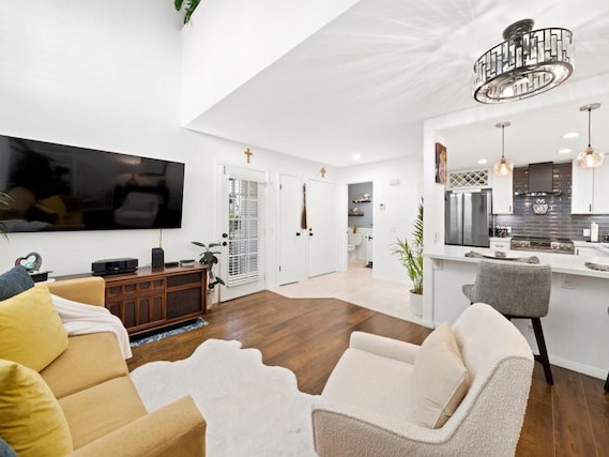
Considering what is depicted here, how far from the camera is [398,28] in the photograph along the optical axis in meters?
1.59

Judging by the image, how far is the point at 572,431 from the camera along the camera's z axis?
1.46 m

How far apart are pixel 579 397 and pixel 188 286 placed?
3.52 metres

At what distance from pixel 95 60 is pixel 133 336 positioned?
115 inches

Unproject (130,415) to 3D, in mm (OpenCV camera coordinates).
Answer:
(-705, 760, 1088)

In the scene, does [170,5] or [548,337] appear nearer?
[548,337]

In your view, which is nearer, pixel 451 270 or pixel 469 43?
pixel 469 43

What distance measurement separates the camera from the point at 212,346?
2476 mm

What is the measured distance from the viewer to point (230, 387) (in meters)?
1.87

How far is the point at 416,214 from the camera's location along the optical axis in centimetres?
463

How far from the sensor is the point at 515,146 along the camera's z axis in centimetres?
358

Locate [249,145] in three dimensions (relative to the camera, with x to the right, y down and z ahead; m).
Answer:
(-0.85, -1.32, 4.15)

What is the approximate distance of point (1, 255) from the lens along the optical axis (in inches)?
95.5

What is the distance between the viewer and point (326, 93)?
2.42 metres

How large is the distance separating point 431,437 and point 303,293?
342 centimetres

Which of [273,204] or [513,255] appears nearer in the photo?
[513,255]

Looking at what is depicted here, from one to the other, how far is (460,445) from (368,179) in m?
4.97

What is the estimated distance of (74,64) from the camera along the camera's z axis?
8.96ft

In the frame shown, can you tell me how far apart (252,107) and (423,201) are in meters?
2.17

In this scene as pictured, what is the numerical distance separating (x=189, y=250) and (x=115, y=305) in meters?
1.12

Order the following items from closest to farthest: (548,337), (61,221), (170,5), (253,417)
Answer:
(253,417)
(548,337)
(61,221)
(170,5)

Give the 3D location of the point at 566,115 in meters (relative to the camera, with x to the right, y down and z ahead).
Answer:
(2.54, -1.10, 2.44)

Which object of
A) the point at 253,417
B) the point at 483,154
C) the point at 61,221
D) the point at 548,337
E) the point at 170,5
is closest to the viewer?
the point at 253,417
